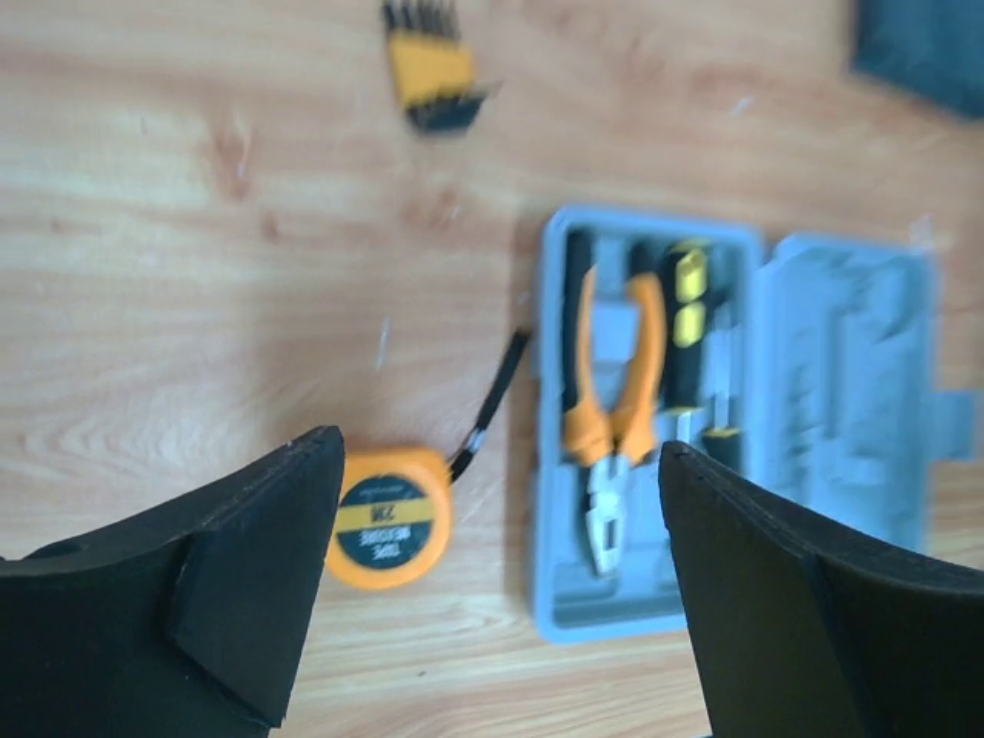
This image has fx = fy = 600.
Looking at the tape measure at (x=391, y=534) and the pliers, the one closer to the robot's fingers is the tape measure.
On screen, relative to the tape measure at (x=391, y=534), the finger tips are higher.
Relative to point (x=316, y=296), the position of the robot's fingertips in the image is lower.
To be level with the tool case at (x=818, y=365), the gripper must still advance 14.4 centimetres.
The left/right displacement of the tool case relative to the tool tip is 17.8 centimetres right.
